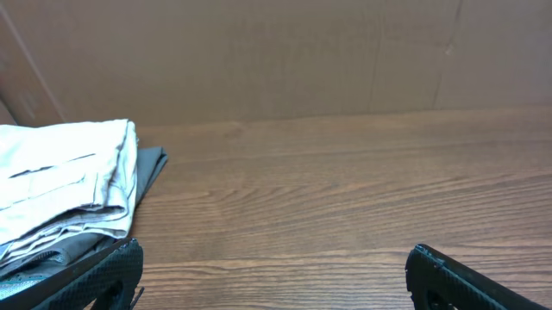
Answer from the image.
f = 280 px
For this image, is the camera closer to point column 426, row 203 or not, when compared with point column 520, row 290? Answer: Nope
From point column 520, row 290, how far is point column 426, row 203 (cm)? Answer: 12.5 cm
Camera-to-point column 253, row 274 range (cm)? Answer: 27.8 cm
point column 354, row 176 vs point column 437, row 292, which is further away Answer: Point column 354, row 176
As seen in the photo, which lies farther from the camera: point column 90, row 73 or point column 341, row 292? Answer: Point column 90, row 73
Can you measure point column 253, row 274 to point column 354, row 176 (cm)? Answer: 21.0 cm
